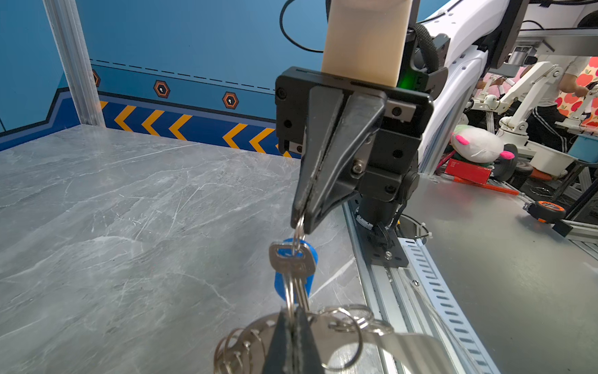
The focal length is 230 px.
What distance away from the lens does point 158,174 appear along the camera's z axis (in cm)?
46.8

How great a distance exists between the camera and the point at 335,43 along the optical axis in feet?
0.467

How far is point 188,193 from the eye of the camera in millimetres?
428

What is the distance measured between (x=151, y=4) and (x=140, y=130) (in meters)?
0.318

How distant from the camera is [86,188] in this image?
1.294ft

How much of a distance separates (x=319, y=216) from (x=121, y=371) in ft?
0.760

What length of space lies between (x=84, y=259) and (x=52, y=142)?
410mm

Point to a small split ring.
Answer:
(298,233)

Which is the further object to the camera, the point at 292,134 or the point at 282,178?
the point at 282,178

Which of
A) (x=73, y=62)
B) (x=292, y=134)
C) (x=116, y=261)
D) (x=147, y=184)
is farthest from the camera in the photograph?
(x=73, y=62)

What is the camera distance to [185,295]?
0.866 ft

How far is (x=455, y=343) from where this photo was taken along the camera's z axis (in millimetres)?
273

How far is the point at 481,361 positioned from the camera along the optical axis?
0.262m

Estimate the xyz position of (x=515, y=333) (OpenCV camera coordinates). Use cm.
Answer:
(27.7, 17.5, 30.0)

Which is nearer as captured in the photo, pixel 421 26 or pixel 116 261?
pixel 421 26

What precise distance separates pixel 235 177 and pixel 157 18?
17.30 inches

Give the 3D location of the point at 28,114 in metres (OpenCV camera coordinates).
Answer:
(-0.640, -0.161, 0.524)

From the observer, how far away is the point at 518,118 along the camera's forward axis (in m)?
0.999
